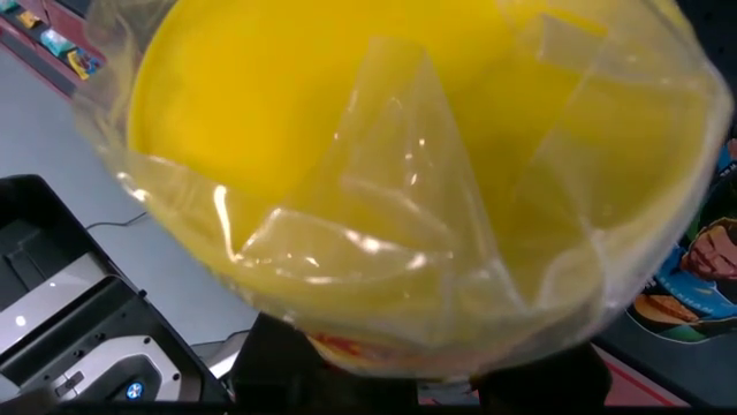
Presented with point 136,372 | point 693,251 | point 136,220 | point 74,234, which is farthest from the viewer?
point 136,220

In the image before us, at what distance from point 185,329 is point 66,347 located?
2.950 ft

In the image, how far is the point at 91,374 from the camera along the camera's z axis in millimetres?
414

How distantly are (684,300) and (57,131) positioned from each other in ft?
6.68

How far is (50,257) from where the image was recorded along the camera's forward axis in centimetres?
48.0

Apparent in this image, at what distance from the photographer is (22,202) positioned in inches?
20.46

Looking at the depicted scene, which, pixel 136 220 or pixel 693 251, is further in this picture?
pixel 136 220

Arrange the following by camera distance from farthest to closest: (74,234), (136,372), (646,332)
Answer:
(74,234) → (136,372) → (646,332)

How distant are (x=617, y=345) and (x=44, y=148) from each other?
1994mm

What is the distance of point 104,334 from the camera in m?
0.45

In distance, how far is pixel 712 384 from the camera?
218 mm

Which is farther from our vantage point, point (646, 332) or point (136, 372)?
point (136, 372)

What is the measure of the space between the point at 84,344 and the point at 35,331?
0.183ft

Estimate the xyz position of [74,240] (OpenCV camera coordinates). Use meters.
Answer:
(-0.386, 0.042, 0.501)

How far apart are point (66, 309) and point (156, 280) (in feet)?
3.24

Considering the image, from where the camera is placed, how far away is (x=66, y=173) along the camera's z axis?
1.51m

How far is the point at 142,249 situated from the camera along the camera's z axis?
139.2 centimetres

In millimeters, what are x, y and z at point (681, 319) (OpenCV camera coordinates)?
(169, 60, 204)

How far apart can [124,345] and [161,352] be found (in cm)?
4.6

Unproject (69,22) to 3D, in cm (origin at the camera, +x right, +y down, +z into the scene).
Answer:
(-40.0, -25.1, 51.1)

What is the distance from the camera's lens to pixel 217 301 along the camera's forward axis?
4.233ft

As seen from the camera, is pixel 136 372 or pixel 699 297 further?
pixel 136 372

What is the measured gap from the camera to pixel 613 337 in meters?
0.24
